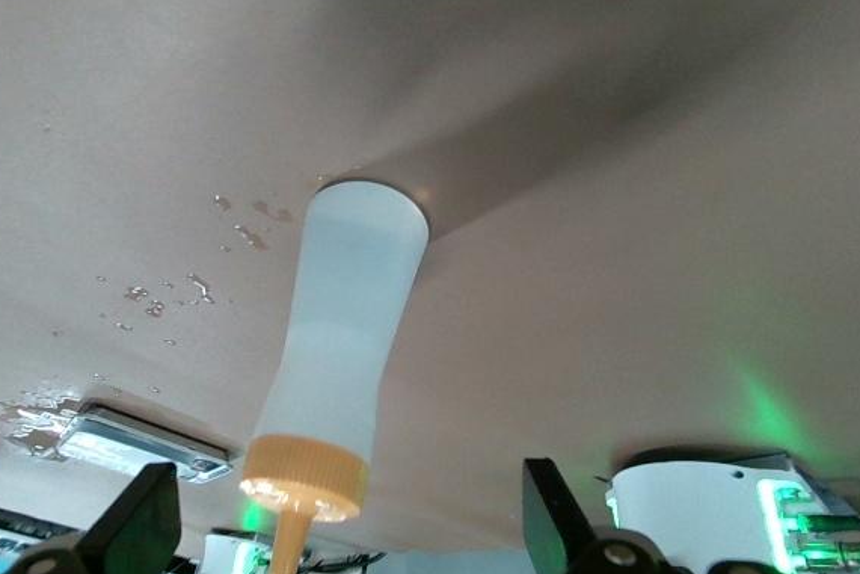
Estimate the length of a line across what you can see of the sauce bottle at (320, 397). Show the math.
True size ≈ 4.9 cm
Endpoints: (271, 385), (377, 412)
Size in pixels = √((377 − 271)² + (412 − 385)²) = 109 px
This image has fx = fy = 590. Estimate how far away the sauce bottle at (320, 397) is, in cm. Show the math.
Depth = focal length × true size / size in pixels = 590 × 4.9 / 109 = 26.5 cm
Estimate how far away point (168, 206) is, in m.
0.361
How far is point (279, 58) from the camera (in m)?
0.259
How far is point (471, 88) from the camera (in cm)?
25.6
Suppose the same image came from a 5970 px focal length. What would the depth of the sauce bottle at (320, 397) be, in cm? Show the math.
Depth = focal length × true size / size in pixels = 5970 × 4.9 / 109 = 268.4 cm
